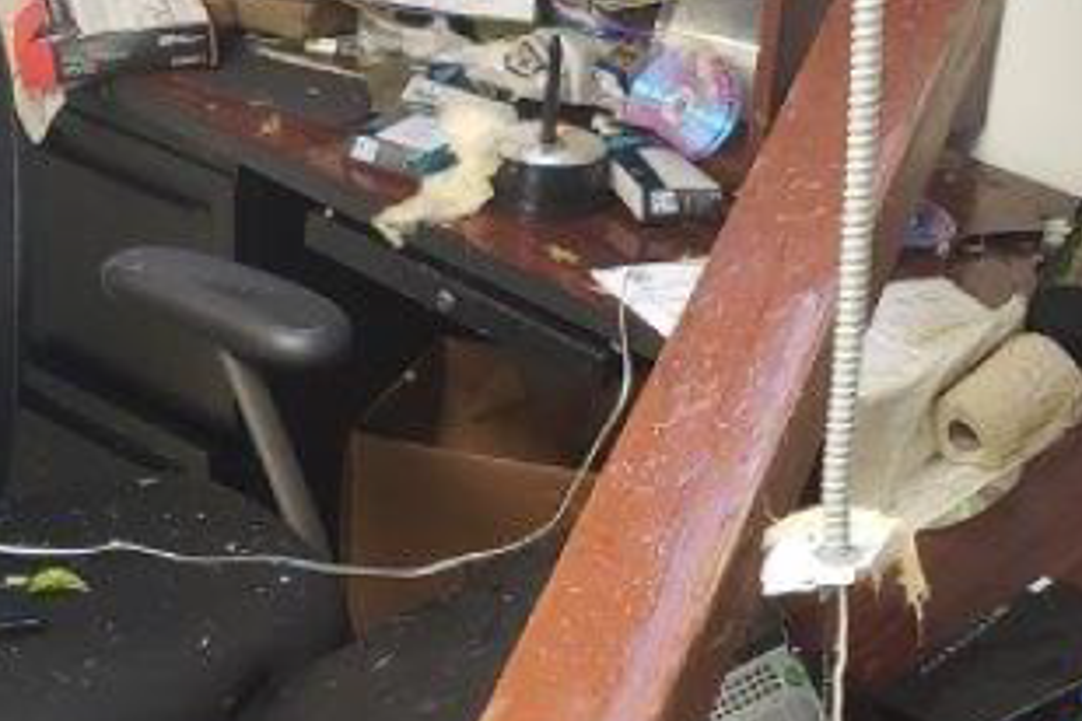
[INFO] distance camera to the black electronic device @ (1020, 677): 1.72 m
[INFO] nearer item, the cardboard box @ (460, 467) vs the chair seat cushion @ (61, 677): the chair seat cushion
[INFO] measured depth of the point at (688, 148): 2.31 m
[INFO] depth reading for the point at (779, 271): 1.37 m
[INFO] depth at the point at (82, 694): 1.93 m
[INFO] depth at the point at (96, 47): 2.41 m
